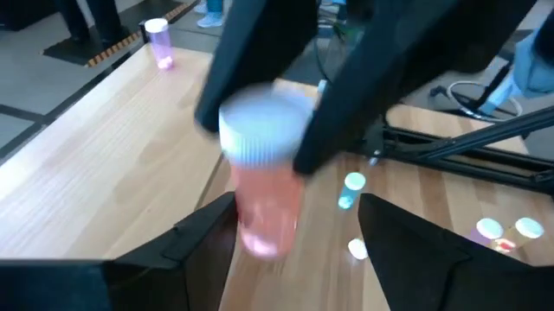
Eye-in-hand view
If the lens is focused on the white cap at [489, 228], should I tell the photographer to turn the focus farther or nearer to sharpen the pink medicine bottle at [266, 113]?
Nearer
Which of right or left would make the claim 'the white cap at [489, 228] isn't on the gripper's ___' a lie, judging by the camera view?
Right
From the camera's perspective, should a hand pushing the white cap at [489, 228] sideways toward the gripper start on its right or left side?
Right
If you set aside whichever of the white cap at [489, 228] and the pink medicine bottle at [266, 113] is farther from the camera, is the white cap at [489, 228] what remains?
No
